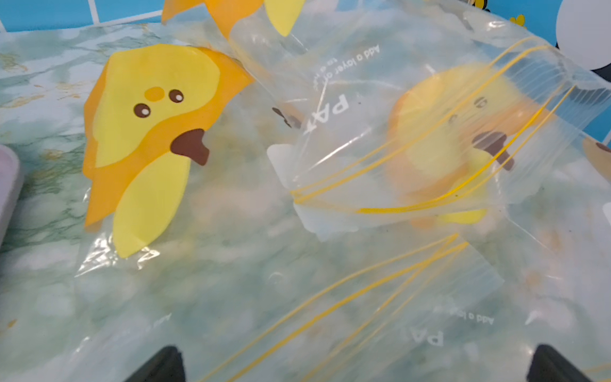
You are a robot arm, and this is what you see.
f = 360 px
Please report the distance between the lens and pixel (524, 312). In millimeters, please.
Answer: Somewhere near 180 mm.
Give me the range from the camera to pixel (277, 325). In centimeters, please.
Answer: 18 cm from the camera.
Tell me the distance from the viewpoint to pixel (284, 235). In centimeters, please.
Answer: Its depth is about 21 cm.
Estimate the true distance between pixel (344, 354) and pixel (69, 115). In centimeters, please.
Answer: Looks like 25 cm.
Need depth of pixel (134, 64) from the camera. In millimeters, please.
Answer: The depth is 198 mm.
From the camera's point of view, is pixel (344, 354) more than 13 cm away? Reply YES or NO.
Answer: YES
